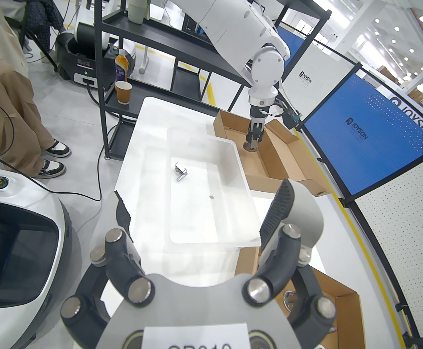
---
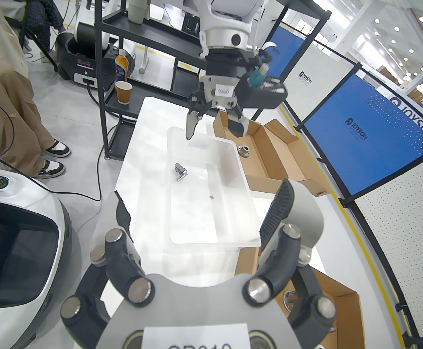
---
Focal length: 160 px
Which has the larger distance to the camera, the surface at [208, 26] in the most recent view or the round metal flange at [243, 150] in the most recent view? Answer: round metal flange at [243, 150] in the most recent view
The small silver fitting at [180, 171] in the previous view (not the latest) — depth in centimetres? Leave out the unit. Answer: 41.8
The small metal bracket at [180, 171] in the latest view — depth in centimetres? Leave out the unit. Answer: 41.6
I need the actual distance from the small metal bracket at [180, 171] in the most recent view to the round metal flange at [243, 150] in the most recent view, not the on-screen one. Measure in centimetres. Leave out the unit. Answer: 27.2
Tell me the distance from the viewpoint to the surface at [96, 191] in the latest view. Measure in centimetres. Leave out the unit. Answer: 104.6
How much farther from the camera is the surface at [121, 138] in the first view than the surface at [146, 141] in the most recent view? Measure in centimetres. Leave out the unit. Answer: 79.0
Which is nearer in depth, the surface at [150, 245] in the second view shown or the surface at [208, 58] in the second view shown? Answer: surface at [208, 58] in the second view shown
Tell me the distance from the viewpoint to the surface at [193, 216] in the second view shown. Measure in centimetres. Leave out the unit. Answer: 36.5
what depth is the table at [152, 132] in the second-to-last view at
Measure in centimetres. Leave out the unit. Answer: 47.1
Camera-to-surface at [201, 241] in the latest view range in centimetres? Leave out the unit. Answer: 33.7
